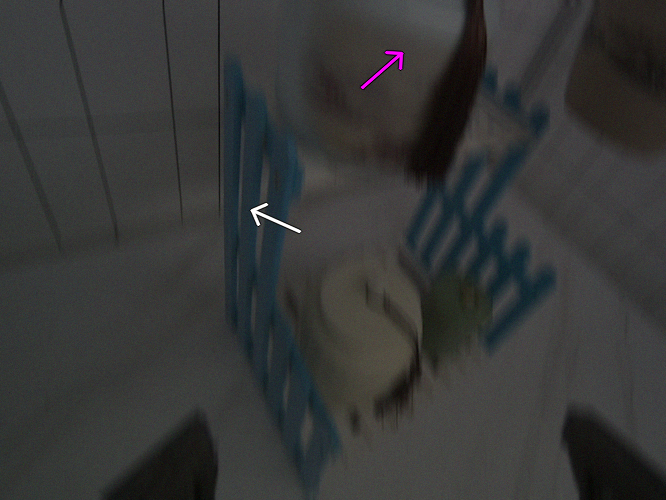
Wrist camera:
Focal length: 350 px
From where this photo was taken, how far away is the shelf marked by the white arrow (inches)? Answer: Roughly 10.6 inches from the viewpoint.
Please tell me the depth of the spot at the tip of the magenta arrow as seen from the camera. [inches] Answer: The camera is 6.1 inches from the spot at the tip of the magenta arrow.
